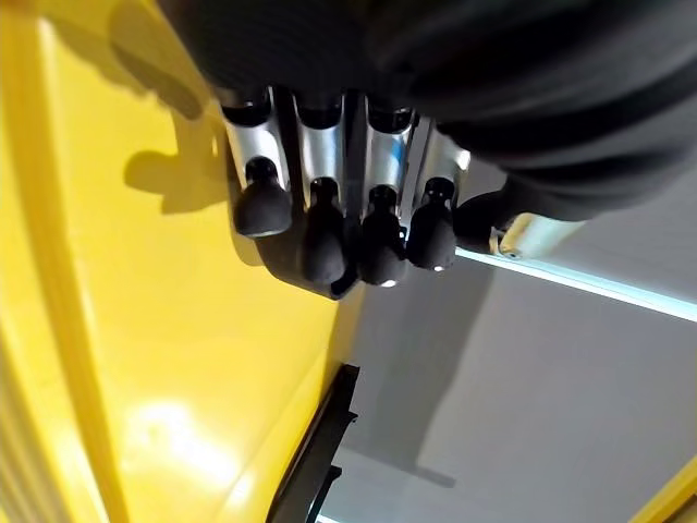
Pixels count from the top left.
Please tell me the depth of point <138, 84> as seen from the camera. A rough figure will do.
Answer:
Approximately 4 inches.
Please tell me the depth of point <264, 274> as seen from the camera. A rough figure will do.
Answer:
Approximately 8 inches.
Please tell me the depth of point <388, 95> as seen from the camera. A rough figure will do.
Answer:
Approximately 3 inches.
Please tell me the depth of point <69, 496> as seen from the camera. A rough figure will do.
Answer:
Approximately 5 inches.
Please tell me the depth of point <181, 408> as seen from the camera. A rough figure will do.
Answer:
Approximately 7 inches.
Please tell me the depth of point <65, 279> as seen from the camera. A rough figure will do.
Answer:
Approximately 4 inches.
Could you tell me how far apart point <138, 84> and point <69, 496> really are? A rough figure will do.
Answer:
Approximately 6 inches.
